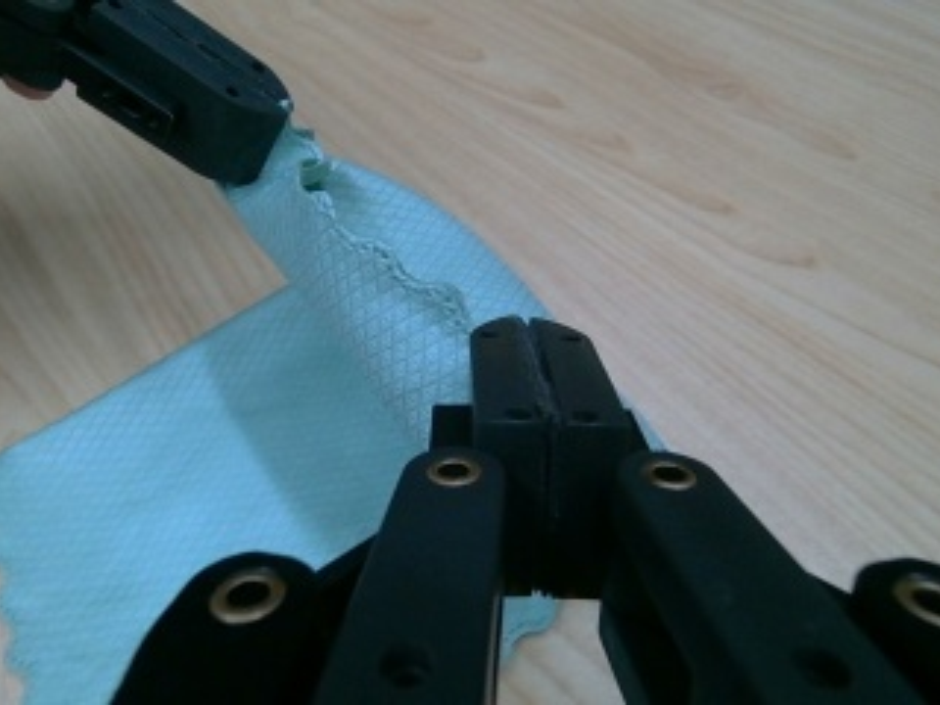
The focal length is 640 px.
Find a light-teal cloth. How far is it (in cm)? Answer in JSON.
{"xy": [242, 450], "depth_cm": 17.3}
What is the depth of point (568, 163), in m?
0.240
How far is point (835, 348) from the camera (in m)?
0.186
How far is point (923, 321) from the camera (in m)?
0.190
